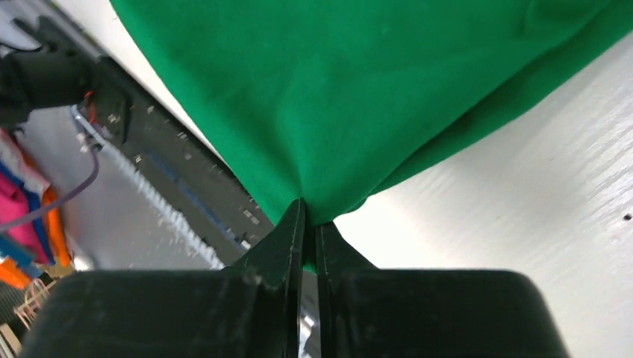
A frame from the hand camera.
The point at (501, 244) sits 18.2 centimetres from the camera.
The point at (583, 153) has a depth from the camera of 14.8 centimetres.
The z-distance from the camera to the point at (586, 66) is 13.8 centimetres.
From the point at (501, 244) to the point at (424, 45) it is 11.8 centimetres.
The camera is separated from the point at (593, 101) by 14.0 centimetres.
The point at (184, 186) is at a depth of 35.5 centimetres.
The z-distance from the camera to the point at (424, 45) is 15.4 centimetres.
